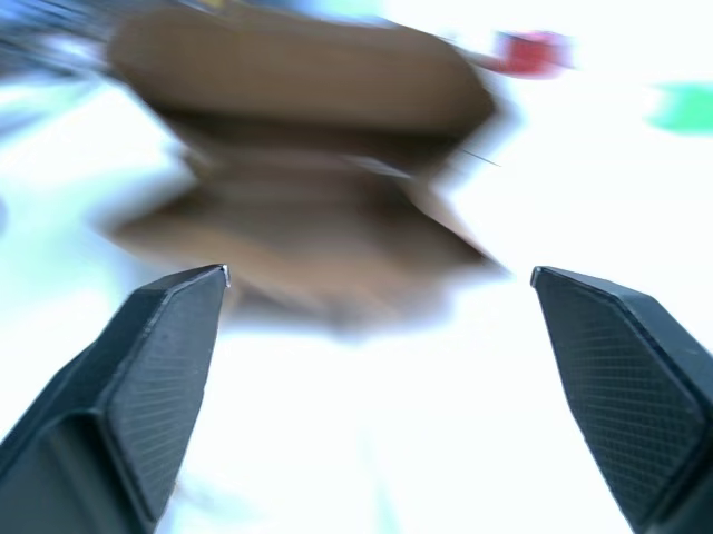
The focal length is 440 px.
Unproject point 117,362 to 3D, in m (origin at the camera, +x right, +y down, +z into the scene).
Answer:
(-0.032, 0.013, 0.059)

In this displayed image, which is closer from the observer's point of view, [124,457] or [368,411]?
[124,457]

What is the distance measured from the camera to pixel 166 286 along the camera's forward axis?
0.254ft

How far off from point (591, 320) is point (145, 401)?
0.075 meters

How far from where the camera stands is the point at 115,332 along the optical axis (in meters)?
0.065

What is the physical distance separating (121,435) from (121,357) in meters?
0.010

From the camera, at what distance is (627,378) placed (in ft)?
0.221

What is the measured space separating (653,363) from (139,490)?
0.075m

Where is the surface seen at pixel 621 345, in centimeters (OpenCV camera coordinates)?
(4.3, 1.2, 6.9)

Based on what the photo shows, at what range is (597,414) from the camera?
0.076m

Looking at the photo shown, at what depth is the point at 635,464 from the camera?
0.216 ft

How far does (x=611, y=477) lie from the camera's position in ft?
0.237

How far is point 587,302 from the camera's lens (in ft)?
0.261

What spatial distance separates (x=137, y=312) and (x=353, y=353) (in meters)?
0.156

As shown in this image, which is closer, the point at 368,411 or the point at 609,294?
the point at 609,294

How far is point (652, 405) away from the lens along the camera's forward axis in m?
0.062

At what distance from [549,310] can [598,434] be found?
1.12 inches

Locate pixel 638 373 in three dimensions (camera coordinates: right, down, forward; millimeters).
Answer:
(43, 16, 65)

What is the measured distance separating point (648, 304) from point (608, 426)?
0.84 inches

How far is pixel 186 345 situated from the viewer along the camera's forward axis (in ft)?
0.255
